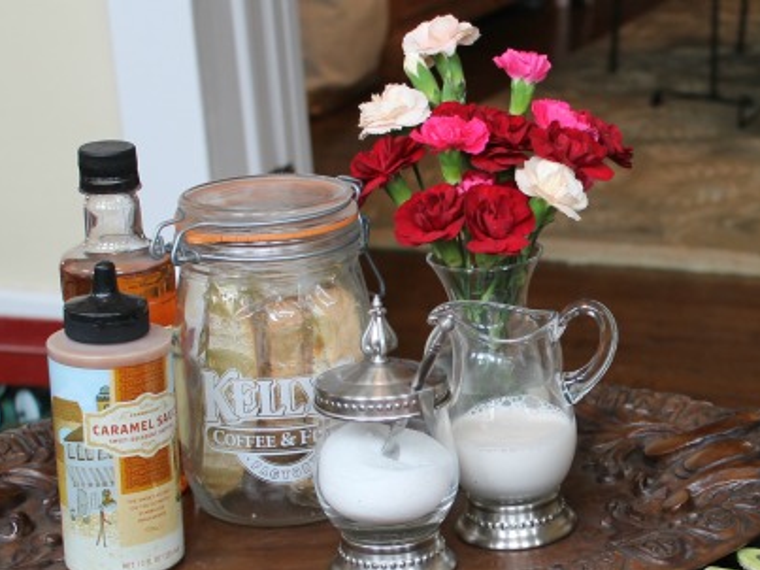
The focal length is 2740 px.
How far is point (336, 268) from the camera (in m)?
1.473
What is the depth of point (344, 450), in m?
1.370
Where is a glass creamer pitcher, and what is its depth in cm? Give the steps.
Position in the image: (515, 416)
Endpoints: (512, 548), (519, 308)
Size in pixels = sqrt((519 - 512)^2 + (548 - 308)^2) = 240 px
Actual size ≈ 12.5 cm
Distance = focal length * actual size / size in pixels = 2740 * 12.5 / 240 = 142.7 cm
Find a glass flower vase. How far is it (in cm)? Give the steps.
Position in the image: (489, 280)
Endpoints: (440, 282), (530, 278)
Size in pixels = sqrt((530 - 440)^2 + (282 - 278)^2) = 90 px
Actual size ≈ 4.8 cm
Distance = focal length * actual size / size in pixels = 2740 * 4.8 / 90 = 146.1 cm
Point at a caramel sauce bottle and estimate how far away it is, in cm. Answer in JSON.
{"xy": [114, 436], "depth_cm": 135.7}
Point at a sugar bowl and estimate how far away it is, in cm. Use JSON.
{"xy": [383, 467], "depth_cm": 136.7}
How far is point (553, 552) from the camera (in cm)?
145.7
